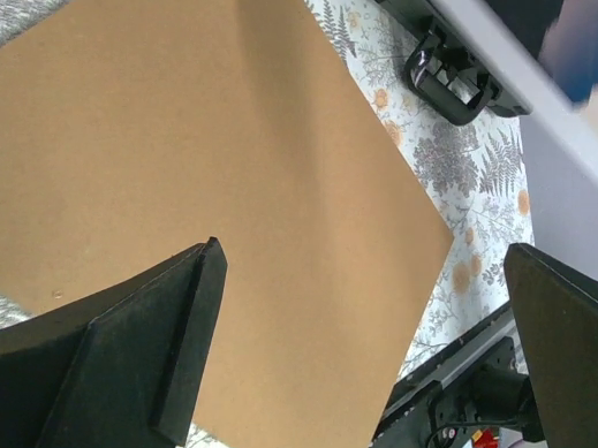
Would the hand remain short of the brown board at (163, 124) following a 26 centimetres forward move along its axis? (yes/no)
no

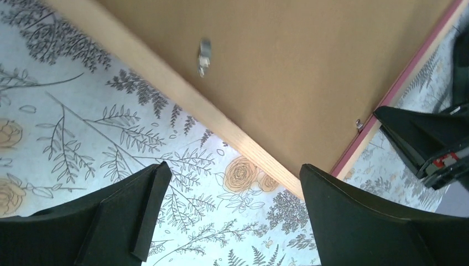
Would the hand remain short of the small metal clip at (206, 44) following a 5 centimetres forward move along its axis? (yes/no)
yes

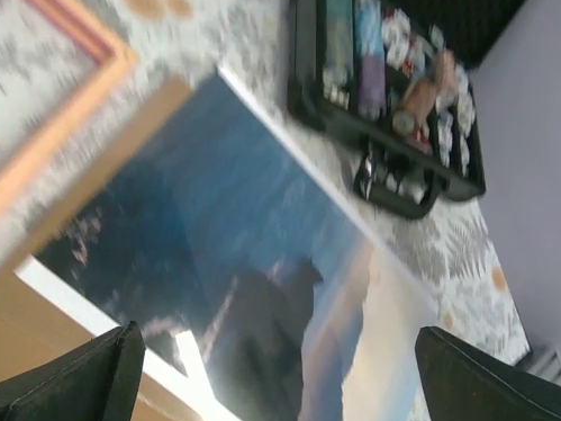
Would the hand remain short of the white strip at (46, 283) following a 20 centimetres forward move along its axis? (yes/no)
no

